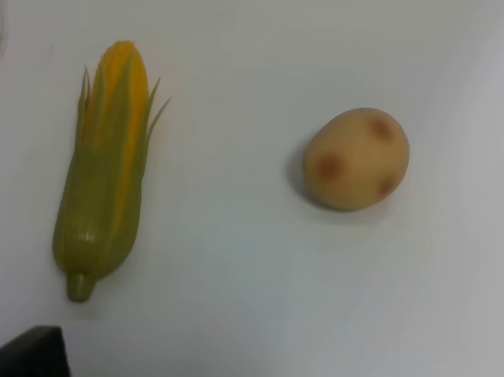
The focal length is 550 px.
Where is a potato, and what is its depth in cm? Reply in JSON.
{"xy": [355, 160], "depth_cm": 35.7}
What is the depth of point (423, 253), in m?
0.386
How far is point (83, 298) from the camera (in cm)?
34.0
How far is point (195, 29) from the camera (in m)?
0.469
